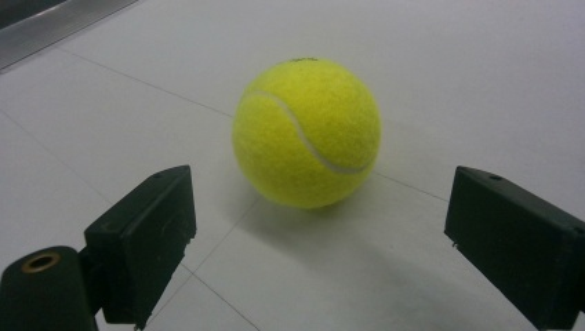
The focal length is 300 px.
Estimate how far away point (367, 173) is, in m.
0.13
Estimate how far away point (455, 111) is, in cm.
17.8
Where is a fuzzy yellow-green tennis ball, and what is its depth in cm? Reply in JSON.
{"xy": [305, 134], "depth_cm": 10.8}
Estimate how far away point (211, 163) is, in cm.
18.6
